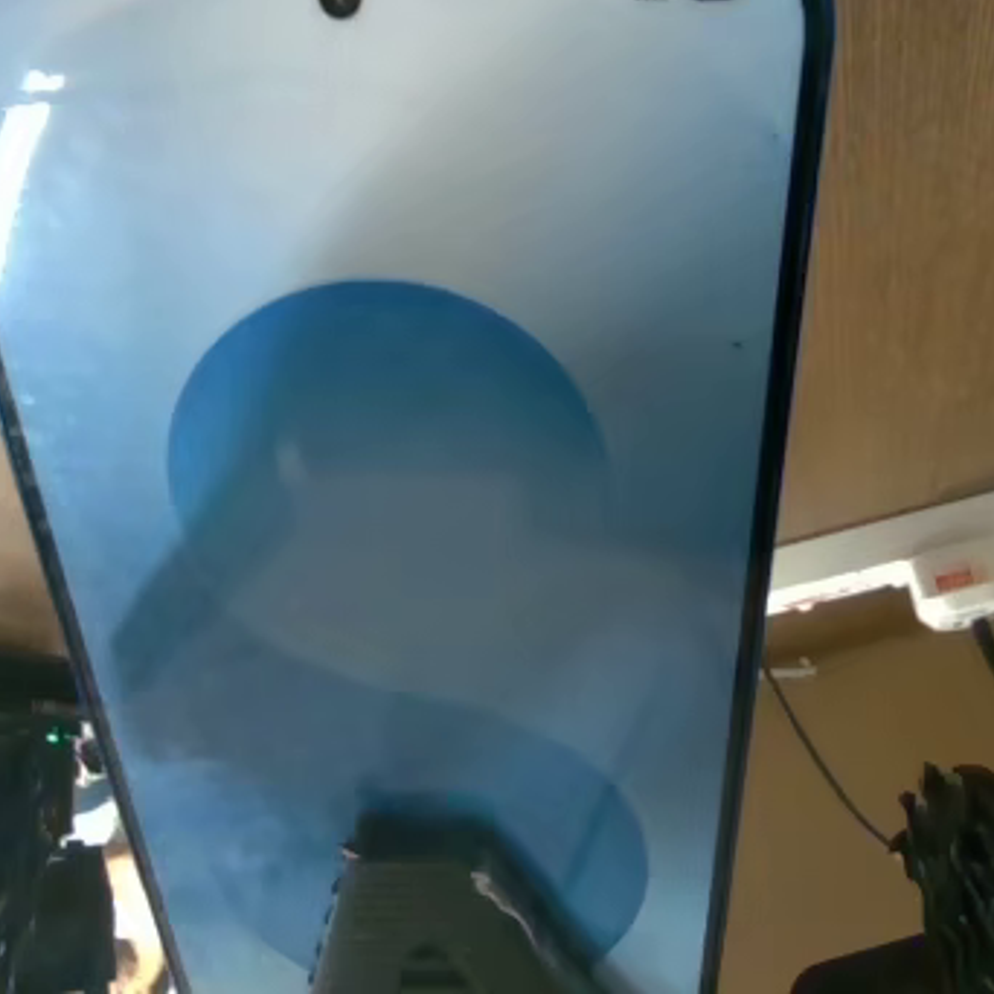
[request] Which way should I jog the tool to line it up with the phone at <292, 358>, left or right?
[reply] left
[request] From the fingertips, how far forward (along the gripper axis) is the phone at <292, 358>, in cm?
[reply] 1.2
